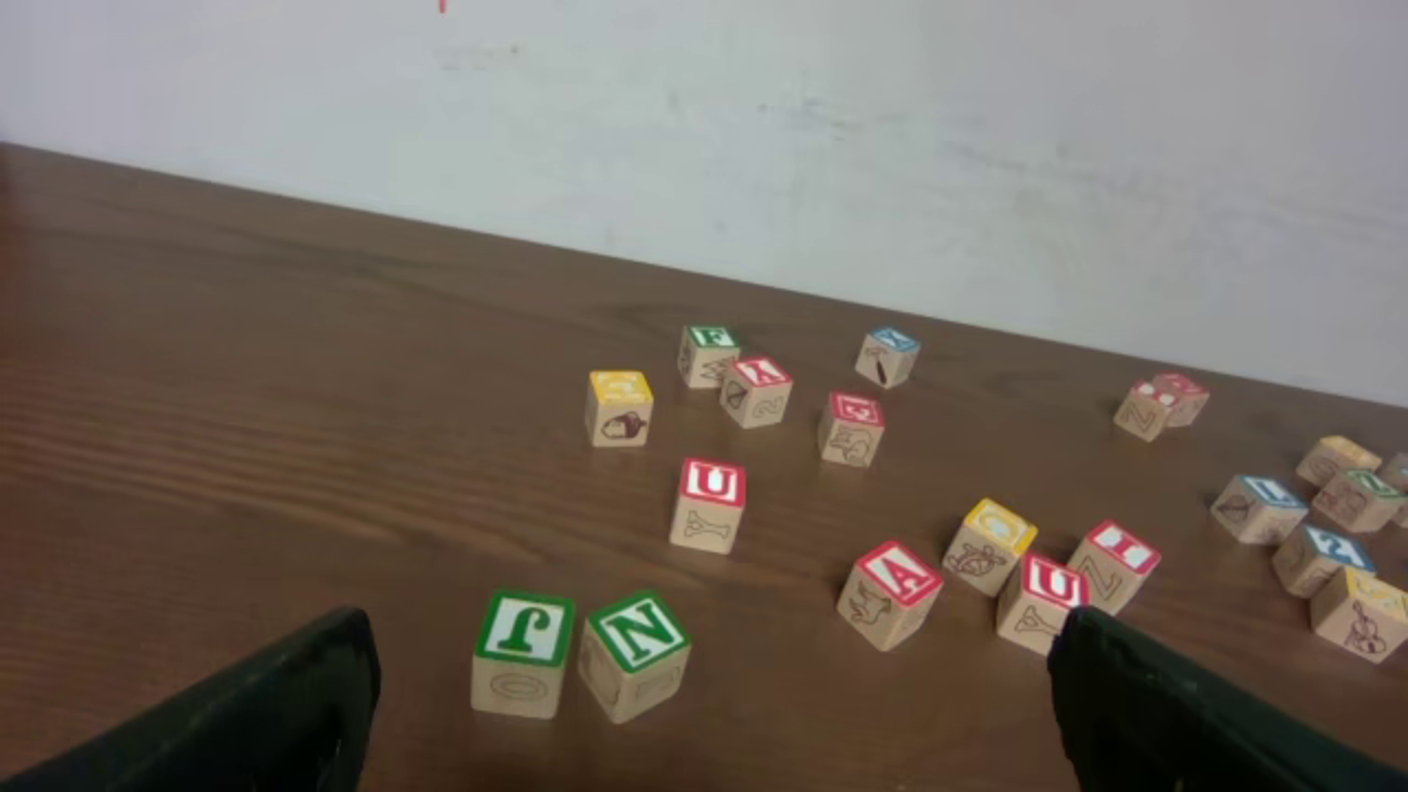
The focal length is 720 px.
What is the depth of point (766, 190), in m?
0.574
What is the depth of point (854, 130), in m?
0.548
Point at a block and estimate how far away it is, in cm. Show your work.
Pixel: (524, 636)
Edges: (511, 713), (531, 594)
Apparent size = √((531 - 511)² + (713 - 594)²) = 121 px
Actual size ≈ 4.1 cm
Distance = focal length × actual size / apparent size = 720 × 4.1 / 121 = 24.4 cm
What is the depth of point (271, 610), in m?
0.269
